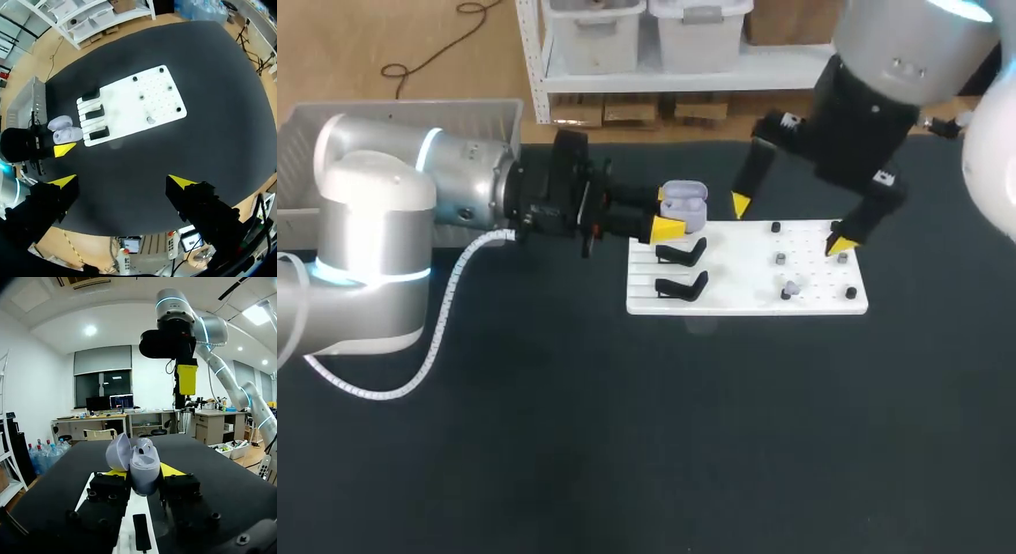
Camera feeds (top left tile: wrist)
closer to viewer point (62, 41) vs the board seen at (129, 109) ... board seen at (129, 109)
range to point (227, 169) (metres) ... 0.27
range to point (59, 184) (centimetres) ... 8
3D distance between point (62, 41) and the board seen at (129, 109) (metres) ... 2.30
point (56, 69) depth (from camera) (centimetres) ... 131
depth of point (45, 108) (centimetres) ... 38
